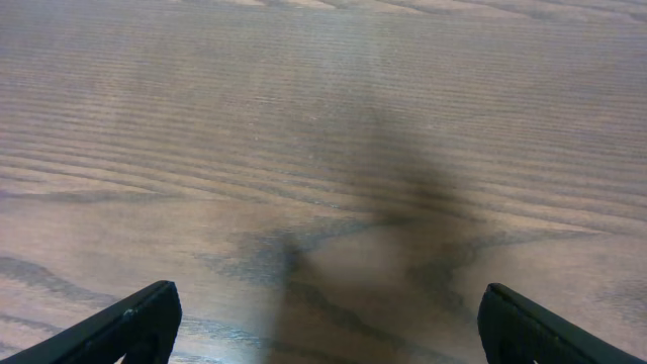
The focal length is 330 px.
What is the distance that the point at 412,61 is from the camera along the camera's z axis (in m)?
0.25

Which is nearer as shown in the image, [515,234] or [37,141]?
[515,234]

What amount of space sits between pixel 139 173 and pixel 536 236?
0.809 feet

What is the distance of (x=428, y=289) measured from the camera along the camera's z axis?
177 millimetres

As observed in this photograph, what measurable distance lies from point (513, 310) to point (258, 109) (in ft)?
0.65

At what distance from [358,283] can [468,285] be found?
0.196ft

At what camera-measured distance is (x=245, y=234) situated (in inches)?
7.61

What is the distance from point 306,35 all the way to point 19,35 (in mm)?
240

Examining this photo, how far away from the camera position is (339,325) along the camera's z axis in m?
0.17

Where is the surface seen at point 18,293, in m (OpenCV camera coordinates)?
(-0.172, 0.062, 0.182)

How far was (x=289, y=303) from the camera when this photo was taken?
6.93 inches

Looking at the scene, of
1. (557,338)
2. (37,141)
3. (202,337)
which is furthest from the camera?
(37,141)

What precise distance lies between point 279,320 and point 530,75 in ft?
0.79

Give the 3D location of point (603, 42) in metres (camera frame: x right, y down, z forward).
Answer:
(0.213, -0.107, 0.250)

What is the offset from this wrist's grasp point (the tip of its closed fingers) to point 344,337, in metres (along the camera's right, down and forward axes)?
(0.010, 0.046, 0.073)

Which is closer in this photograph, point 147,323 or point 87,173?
point 147,323

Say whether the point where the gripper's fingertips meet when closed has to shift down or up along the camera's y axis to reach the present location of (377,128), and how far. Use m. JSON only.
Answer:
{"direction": "up", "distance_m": 0.070}

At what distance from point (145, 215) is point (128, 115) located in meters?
0.08

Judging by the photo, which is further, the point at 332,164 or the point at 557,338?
the point at 332,164

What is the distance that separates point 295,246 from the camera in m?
0.19

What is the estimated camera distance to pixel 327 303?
0.17 meters

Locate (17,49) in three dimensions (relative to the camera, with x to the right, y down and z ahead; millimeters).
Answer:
(-250, -108, 264)

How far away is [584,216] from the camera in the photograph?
0.628 feet

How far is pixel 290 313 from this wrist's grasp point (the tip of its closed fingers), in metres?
0.09

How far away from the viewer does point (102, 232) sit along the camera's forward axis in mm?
196

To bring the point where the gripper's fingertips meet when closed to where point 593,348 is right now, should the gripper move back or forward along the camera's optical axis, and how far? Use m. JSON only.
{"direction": "back", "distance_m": 0.035}

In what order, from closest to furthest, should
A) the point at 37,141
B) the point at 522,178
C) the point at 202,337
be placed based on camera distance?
the point at 202,337 → the point at 522,178 → the point at 37,141
